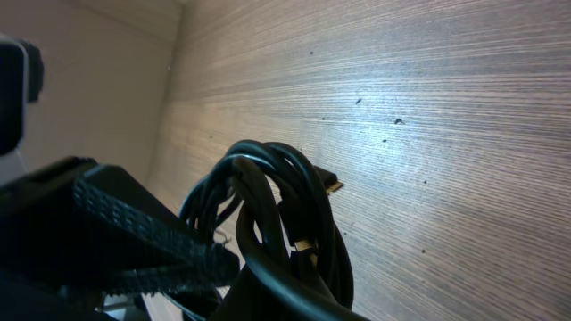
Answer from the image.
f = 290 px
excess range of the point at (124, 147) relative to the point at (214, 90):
0.23 metres
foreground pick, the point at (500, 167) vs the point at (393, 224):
the point at (500, 167)
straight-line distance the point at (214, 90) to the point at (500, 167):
0.49 metres
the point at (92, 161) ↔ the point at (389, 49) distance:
0.26 metres
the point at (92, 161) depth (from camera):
0.15 metres
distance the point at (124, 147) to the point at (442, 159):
0.80 metres
